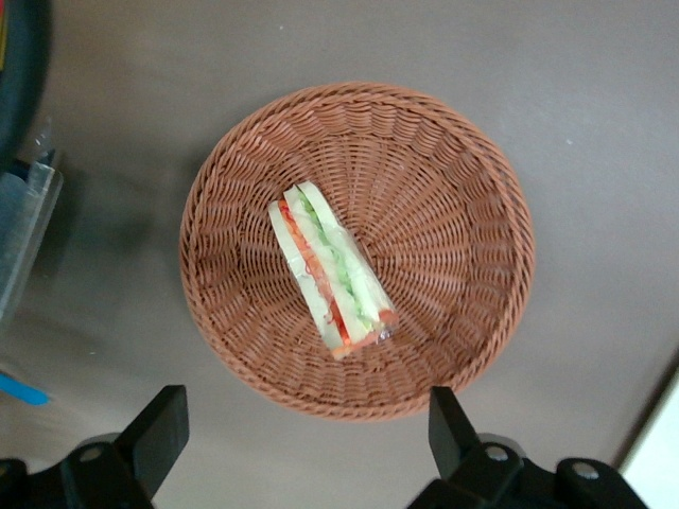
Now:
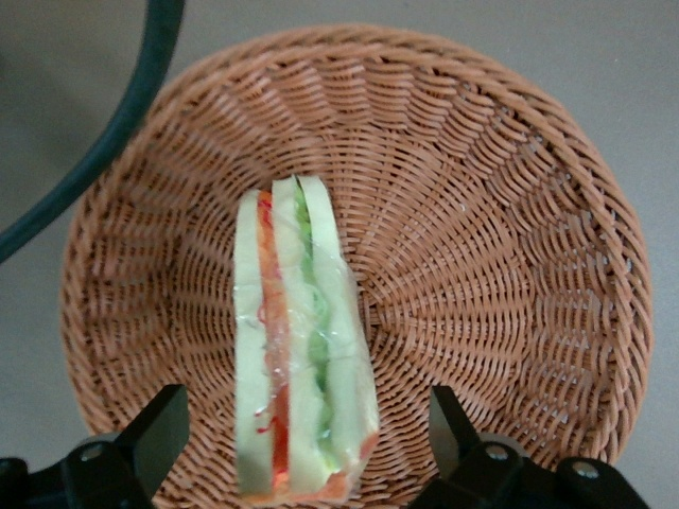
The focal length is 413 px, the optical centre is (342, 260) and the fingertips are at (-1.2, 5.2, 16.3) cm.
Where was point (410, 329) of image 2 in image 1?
[395, 251]
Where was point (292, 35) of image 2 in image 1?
[267, 109]
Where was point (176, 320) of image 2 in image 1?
[254, 296]
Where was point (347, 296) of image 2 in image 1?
[349, 245]
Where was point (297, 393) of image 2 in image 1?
[340, 300]
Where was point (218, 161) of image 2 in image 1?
[245, 191]
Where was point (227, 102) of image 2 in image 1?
[241, 158]
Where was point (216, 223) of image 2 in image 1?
[257, 228]
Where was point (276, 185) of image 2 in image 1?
[286, 194]
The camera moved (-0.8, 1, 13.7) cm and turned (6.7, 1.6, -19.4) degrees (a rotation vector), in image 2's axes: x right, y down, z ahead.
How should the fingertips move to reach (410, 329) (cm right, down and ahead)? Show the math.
Same point in image 1: (395, 251)
Lens distortion: small
Corrected for the turn = (395, 251) rotated by (-6.7, -1.6, 19.4) degrees = (376, 315)
Disparity in x = 376 - 410 = -34 px
Pixels from centre = 376 - 342 = 34 px
Depth = (focal length * move right - pixels from centre * move ahead) / disparity = (413 * (-0.8) - 34 * 13.7) / (-34) = (-330.4 - 465.8) / (-34) = -796.2 / (-34) = 23.4 cm
Right of the camera = (x - centre x) * depth / focal length = (410 - 342) * 23.4 / 413 = 3.9 cm
Down from the camera = (y - centre y) * depth / focal length = (329 - 260) * 23.4 / 413 = 3.9 cm
Offset = (right, down, depth) - fingertips = (3.9, 3.9, 23.4) - (-1.2, 5.2, 16.3) = (5.1, -1.3, 7.1) cm
Between the fingers? no
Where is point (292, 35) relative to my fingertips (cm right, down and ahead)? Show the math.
Same point in image 1: (267, 109)
Lens distortion: small
Corrected for the turn = (267, 109) rotated by (-6.7, -1.6, 19.4) degrees = (303, 143)
Disparity in y = 143 - 35 = 108 px
Pixels from centre = 143 - 260 = -117 px
Depth = (focal length * move down - pixels from centre * move ahead) / disparity = (413 * 1 - (-117) * 13.7) / 108 = (413 - (-1602.9)) / 108 = 2015.9 / 108 = 18.7 cm
Right of the camera = (x - centre x) * depth / focal length = (292 - 342) * 18.7 / 413 = -2.3 cm
Down from the camera = (y - centre y) * depth / focal length = (35 - 260) * 18.7 / 413 = -10.2 cm
Offset = (right, down, depth) - fingertips = (-2.3, -10.2, 18.7) - (-1.2, 5.2, 16.3) = (-1.1, -15.4, 2.4) cm
Between the fingers? no
